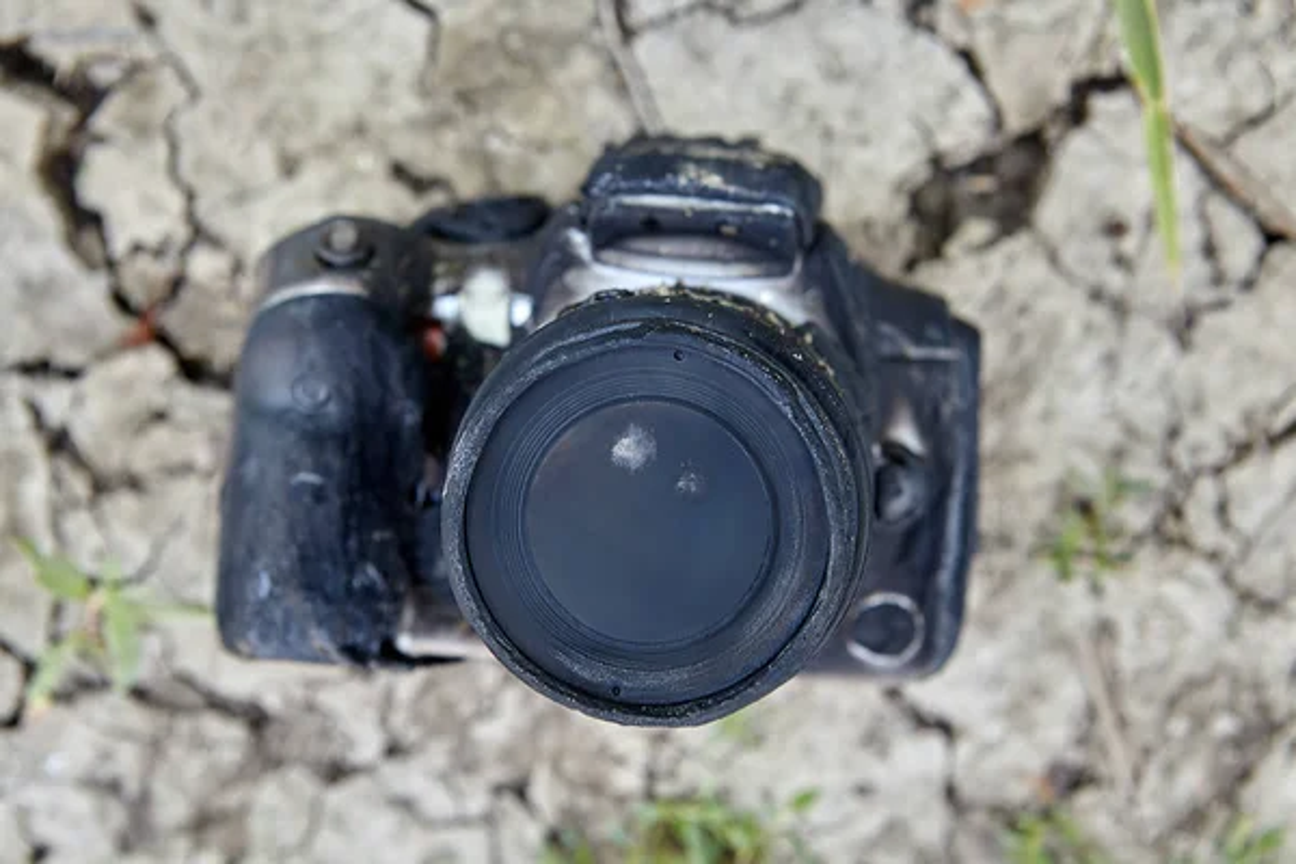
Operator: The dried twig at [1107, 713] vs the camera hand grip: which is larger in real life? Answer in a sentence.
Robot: It'd be the camera hand grip.
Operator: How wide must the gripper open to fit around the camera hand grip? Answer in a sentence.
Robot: It measures about 34 mm.
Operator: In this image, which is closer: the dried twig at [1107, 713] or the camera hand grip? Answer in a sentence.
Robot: The camera hand grip is nearer the lens.
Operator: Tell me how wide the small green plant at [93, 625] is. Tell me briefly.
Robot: Approximately 36 mm.
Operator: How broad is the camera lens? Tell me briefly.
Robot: Best guess: 71 mm.
